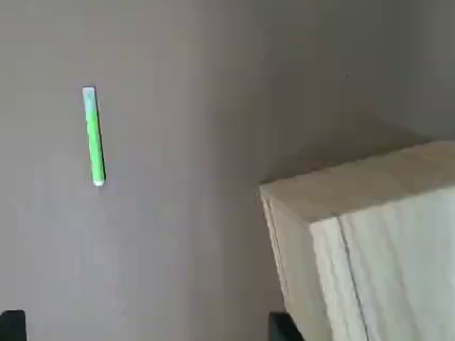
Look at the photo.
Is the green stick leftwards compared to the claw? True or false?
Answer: true
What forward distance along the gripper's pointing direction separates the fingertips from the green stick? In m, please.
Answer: 0.417 metres
